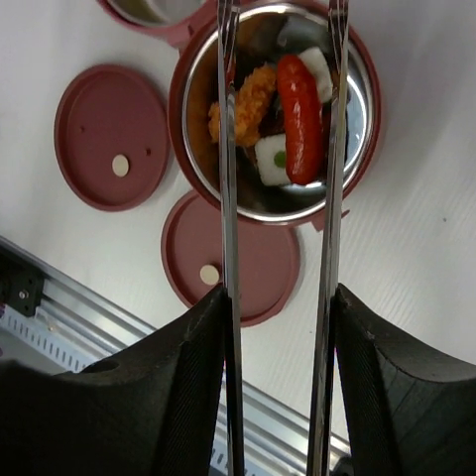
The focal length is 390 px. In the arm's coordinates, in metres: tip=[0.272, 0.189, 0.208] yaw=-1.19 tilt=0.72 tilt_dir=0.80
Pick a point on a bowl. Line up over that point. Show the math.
Bowl: pixel (276, 29)
Going straight down, the gripper lands at: (359, 215)
Error right in the image ≈ -0.047 m
Error up in the image ≈ 0.134 m
Image right, in the arm's axes = (cos(yaw), sin(yaw)) = (cos(-1.19), sin(-1.19)) = (0.372, -0.928)
Image up, in the arm's axes = (-sin(yaw), cos(yaw)) = (0.928, 0.372)
Move = error right * image right + error up * image up = -0.047 * (0.372, -0.928) + 0.134 * (0.928, 0.372) = (0.107, 0.093) m
New position = tip + move = (0.272, 0.189) + (0.107, 0.093) = (0.379, 0.282) m
Distance to move = sqrt(0.107^2 + 0.093^2) = 0.142 m
Lined up already (within 0.02 m)? 0.142 >= 0.02, so no
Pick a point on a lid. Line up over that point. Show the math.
Lid: pixel (110, 124)
Going straight down, the gripper lands at: (359, 215)
Error right in the image ≈ -0.251 m
Error up in the image ≈ 0.084 m
Image right, in the arm's axes = (cos(yaw), sin(yaw)) = (cos(-1.19), sin(-1.19)) = (0.372, -0.928)
Image up, in the arm's axes = (-sin(yaw), cos(yaw)) = (0.928, 0.372)
Move = error right * image right + error up * image up = -0.251 * (0.372, -0.928) + 0.084 * (0.928, 0.372) = (-0.015, 0.264) m
New position = tip + move = (0.272, 0.189) + (-0.015, 0.264) = (0.257, 0.453) m
Distance to move = sqrt((-0.015)^2 + 0.264^2) = 0.264 m
Lined up already (within 0.02 m)? 0.264 >= 0.02, so no
